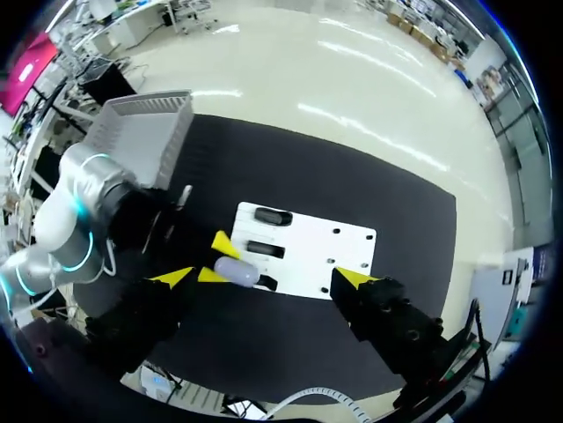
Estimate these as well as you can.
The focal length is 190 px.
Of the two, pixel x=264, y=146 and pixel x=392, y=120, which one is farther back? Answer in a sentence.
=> I'd go with pixel x=392, y=120.
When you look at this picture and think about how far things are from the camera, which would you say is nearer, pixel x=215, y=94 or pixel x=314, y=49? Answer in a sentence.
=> The nearer one is pixel x=215, y=94.
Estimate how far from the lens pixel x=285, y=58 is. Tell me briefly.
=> Depth: 4.9 feet.
